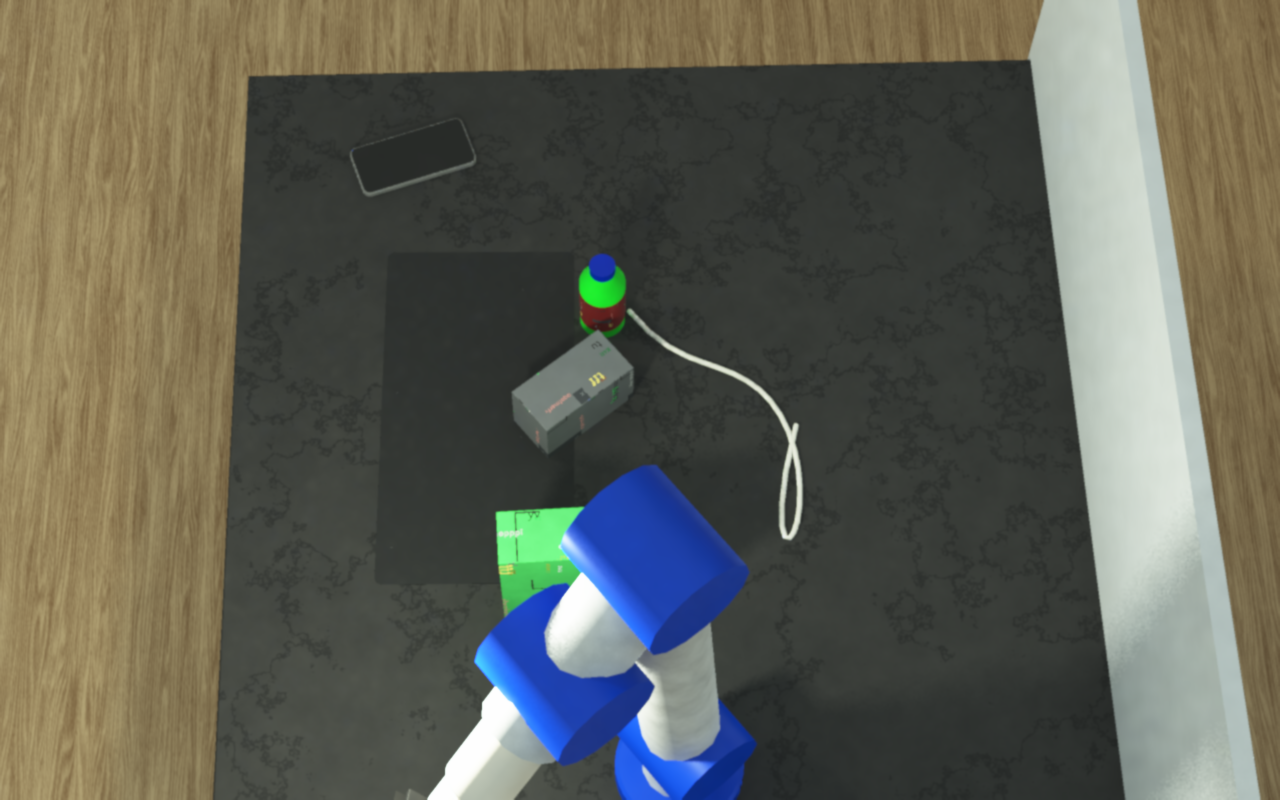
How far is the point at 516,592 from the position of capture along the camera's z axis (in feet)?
8.174

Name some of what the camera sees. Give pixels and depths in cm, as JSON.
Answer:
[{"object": "box", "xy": [573, 393], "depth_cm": 264.8}]

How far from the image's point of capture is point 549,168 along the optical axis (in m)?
2.869

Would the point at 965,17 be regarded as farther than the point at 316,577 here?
Yes

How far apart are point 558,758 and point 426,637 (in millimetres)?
666

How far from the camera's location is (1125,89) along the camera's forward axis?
2.444 meters

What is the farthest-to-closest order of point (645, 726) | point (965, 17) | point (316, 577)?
point (965, 17) > point (316, 577) > point (645, 726)

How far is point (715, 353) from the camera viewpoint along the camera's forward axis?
9.050 feet

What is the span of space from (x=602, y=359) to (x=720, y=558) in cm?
83.3

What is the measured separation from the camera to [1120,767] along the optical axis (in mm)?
2540

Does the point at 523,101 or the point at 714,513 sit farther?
the point at 523,101

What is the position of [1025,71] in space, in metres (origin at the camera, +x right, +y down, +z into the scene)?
(0.486, -0.414, 2.940)

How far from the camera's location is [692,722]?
7.324 feet

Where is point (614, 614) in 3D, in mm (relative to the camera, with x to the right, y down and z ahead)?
(-21, 174, 1894)

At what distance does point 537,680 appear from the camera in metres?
1.945

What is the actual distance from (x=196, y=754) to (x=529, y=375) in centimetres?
86.6

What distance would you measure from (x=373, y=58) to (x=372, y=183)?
0.952m

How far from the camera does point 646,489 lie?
6.171ft
